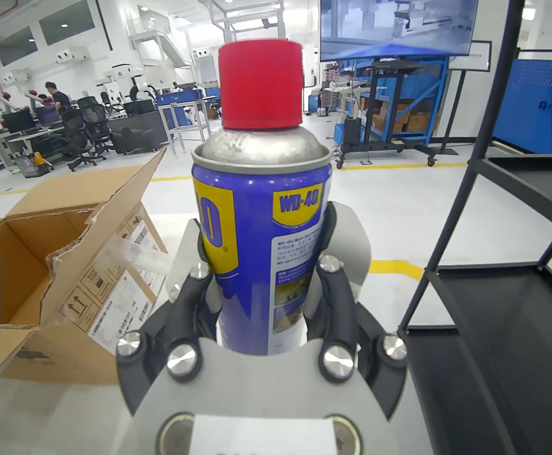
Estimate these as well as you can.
- Need depth of the blue spray can near (258, 224) from the camera. Give it in mm.
- 79 millimetres
- What depth does the camera see the point at (176, 317) at in mm?
- 69 millimetres
- distance camera the point at (62, 408)
Give it in mm.
- 245 millimetres
